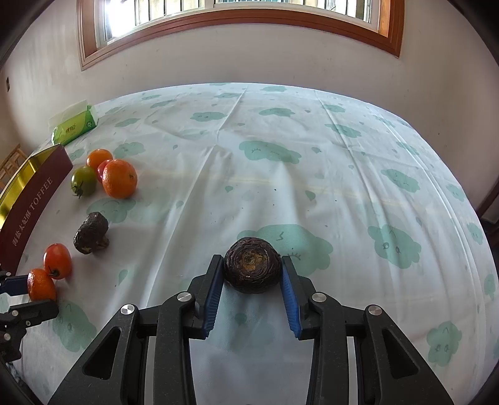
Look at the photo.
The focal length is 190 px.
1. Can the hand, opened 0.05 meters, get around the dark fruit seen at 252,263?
yes
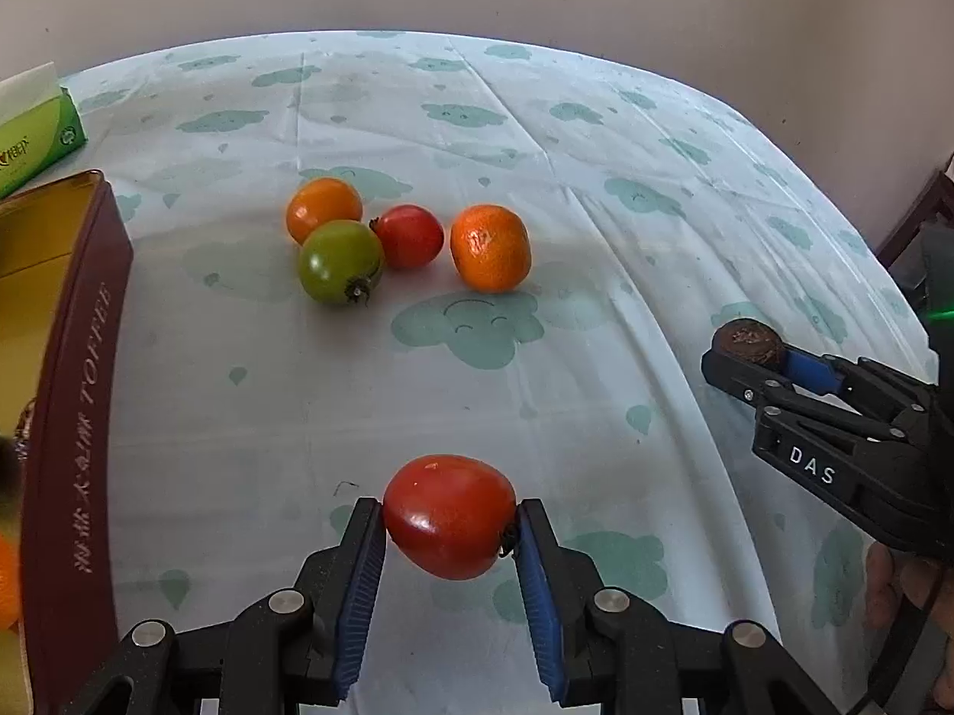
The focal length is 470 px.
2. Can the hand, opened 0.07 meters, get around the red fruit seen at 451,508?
yes
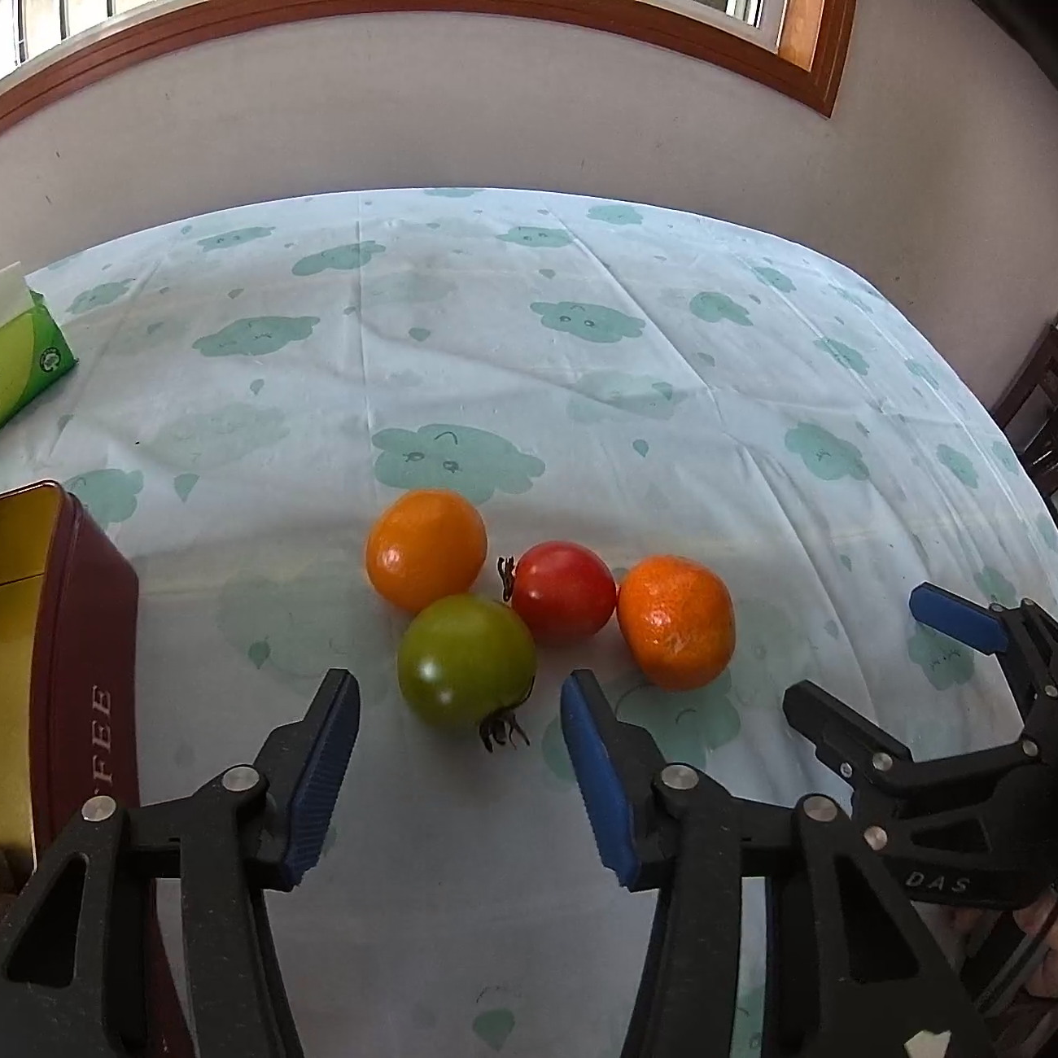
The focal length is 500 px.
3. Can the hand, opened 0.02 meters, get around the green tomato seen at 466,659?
no
